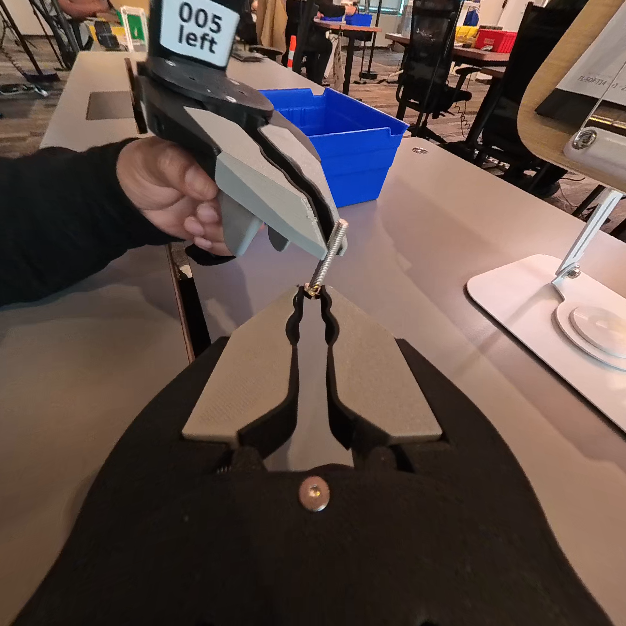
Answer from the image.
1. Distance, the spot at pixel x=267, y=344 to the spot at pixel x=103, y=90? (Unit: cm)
105.3cm
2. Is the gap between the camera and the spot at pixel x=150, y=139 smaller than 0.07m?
No
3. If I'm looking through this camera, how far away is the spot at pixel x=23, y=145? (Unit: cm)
216.1cm
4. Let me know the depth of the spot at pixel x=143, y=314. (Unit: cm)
24.8cm
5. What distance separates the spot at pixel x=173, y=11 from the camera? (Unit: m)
0.142m
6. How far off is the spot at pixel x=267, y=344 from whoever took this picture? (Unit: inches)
3.6in
